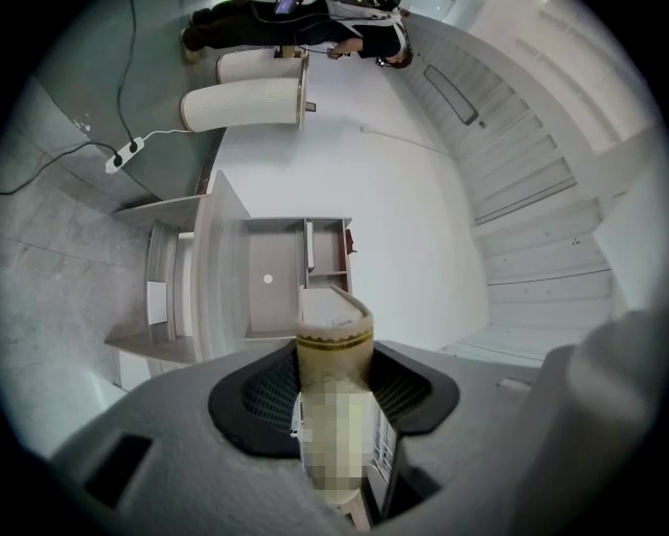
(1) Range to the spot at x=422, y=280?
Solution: 114 cm.
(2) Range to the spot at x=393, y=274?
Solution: 109 cm.
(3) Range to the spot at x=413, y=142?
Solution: 142 cm.
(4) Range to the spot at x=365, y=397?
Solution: 9 cm.
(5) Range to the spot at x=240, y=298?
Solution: 72 cm.
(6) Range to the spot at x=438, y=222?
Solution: 128 cm.
